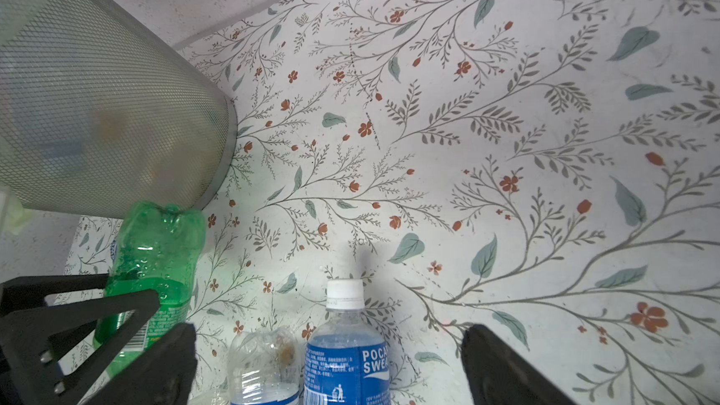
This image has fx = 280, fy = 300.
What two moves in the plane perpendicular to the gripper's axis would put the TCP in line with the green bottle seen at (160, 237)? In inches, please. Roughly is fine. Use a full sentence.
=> The in-plane displacement from the gripper axis to the green bottle seen at (160, 237) amounts to 5 in left and 2 in down.
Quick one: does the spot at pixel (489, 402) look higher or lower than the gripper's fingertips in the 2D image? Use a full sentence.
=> The spot at pixel (489, 402) is lower in the 2D image.
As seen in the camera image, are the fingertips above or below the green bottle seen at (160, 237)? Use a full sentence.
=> The fingertips appear below the green bottle seen at (160, 237) in the camera image.
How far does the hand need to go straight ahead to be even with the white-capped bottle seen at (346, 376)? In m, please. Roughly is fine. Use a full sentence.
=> The along-axis distance from the fingertips to the white-capped bottle seen at (346, 376) works out to 0.05 m.
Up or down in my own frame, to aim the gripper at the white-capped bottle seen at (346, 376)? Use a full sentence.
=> For pointing at the white-capped bottle seen at (346, 376), the required vertical shift in the gripper frame is down.
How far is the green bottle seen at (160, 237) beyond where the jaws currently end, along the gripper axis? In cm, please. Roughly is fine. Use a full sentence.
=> Along the tool axis, the green bottle seen at (160, 237) sits beyond the tool tip by 12 cm.
